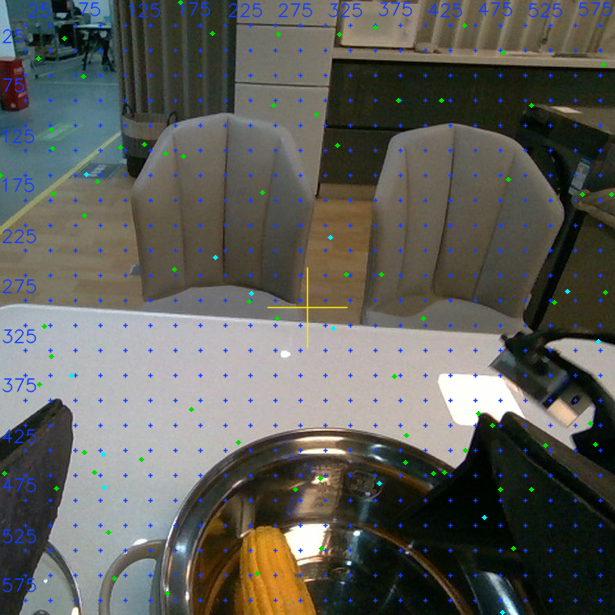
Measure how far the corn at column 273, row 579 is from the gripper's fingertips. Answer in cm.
29.6 cm from the fingertips.
